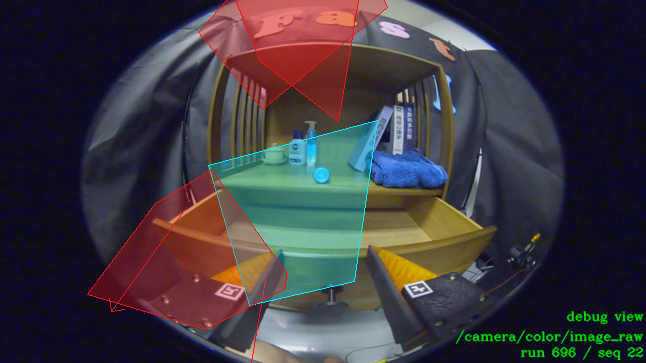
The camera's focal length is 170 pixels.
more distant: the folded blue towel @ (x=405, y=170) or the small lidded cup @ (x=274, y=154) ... small lidded cup
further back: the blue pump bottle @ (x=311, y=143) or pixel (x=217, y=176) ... blue pump bottle @ (x=311, y=143)
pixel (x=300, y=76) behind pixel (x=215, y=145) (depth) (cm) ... 13.4
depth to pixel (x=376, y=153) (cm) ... 41.9
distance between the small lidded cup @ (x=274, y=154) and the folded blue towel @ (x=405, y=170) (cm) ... 43.3
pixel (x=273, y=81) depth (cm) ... 47.0
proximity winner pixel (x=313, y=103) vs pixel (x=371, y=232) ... pixel (x=371, y=232)
